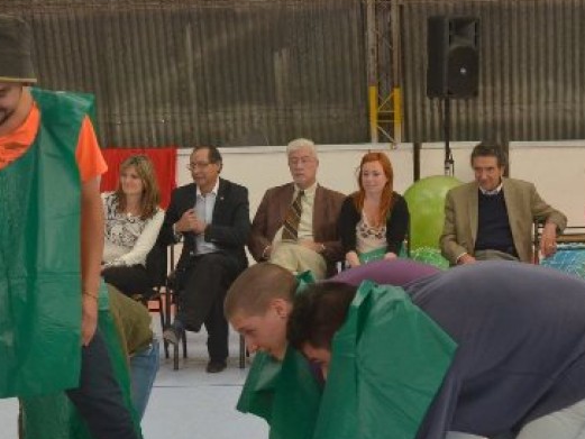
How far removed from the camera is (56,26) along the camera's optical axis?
10.0m

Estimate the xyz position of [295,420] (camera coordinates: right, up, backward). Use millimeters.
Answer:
(7, -410, -2619)

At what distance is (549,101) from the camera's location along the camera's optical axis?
9.91m

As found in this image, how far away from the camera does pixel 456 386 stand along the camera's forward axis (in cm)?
219

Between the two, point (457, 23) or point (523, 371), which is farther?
point (457, 23)

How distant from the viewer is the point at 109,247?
21.2ft

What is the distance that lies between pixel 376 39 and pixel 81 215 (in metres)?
6.91

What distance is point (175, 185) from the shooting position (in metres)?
9.53

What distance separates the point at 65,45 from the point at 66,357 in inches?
293

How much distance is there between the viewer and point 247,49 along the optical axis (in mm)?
9974

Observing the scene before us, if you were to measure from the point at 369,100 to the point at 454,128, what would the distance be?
71 centimetres

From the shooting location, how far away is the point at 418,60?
984 cm

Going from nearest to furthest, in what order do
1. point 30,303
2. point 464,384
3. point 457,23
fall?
point 464,384 → point 30,303 → point 457,23

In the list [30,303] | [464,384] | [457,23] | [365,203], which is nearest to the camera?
[464,384]

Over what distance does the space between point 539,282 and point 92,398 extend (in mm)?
1180

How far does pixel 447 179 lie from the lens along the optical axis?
7.81 metres

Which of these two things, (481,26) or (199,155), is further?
(481,26)

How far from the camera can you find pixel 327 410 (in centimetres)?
225

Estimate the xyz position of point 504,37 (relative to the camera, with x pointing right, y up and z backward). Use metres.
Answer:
(1.62, 1.39, -9.81)

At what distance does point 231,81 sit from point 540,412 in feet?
25.8

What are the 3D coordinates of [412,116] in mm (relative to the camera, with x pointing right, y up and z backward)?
(935, 804, -9989)

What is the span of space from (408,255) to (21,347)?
151 inches

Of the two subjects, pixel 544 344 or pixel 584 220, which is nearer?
pixel 544 344
